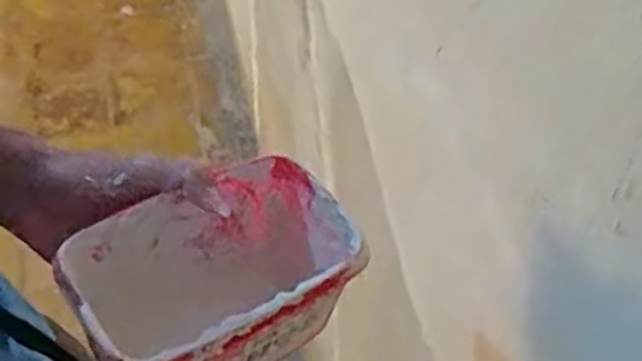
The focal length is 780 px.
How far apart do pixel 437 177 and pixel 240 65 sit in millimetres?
1463

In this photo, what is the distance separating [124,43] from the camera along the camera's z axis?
2.12 m

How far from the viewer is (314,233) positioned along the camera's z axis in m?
0.48

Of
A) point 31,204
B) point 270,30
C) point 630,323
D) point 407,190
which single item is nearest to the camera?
point 630,323

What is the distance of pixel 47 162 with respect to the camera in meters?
0.45

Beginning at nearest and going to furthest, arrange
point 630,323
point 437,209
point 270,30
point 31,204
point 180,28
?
point 630,323, point 31,204, point 437,209, point 270,30, point 180,28

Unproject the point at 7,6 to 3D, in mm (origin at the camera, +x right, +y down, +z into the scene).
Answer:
(-880, -490, 2189)

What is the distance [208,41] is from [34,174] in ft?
5.58

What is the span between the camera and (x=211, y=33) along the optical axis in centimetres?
211.7

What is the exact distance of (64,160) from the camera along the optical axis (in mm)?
448

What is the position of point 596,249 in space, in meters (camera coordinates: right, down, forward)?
(0.133, 0.034, 0.378)

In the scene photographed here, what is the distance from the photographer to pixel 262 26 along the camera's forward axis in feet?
5.83

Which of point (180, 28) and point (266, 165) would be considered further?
point (180, 28)

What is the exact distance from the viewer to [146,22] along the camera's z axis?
216.6 centimetres

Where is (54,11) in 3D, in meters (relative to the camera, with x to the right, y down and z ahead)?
(-0.746, -0.473, 2.185)

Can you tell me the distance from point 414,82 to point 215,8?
1.63m

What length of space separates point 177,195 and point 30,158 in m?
0.09

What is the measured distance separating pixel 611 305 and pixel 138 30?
6.400 ft

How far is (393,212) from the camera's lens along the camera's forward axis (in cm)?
71.6

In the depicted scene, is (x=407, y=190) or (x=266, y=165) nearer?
(x=266, y=165)

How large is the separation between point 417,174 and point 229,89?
1.41 metres

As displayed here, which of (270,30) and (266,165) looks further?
(270,30)

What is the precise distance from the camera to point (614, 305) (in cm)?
37.1
